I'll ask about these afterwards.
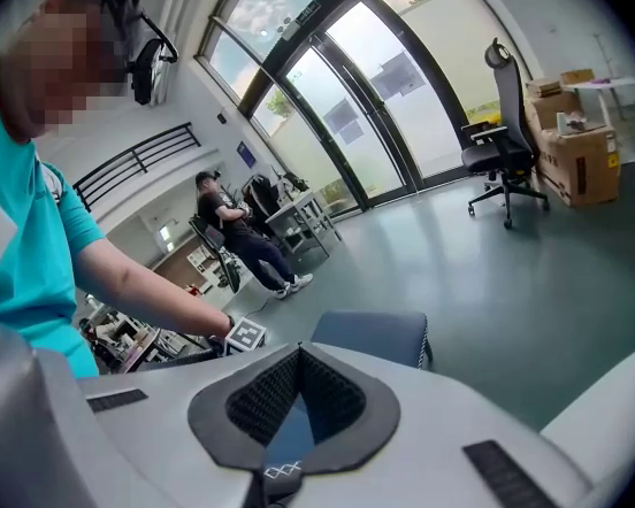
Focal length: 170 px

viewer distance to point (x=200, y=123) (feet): 8.2
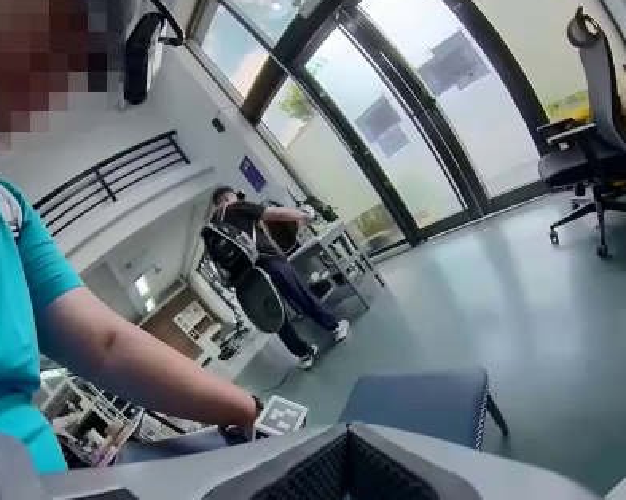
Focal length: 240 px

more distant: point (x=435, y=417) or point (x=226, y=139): point (x=226, y=139)
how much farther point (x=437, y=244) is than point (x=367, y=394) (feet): 5.4
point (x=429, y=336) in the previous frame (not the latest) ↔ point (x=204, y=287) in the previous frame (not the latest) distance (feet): 23.6
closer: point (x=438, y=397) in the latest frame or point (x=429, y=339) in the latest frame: point (x=438, y=397) in the latest frame
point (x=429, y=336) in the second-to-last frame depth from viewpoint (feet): 2.4
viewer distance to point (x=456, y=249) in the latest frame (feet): 6.1
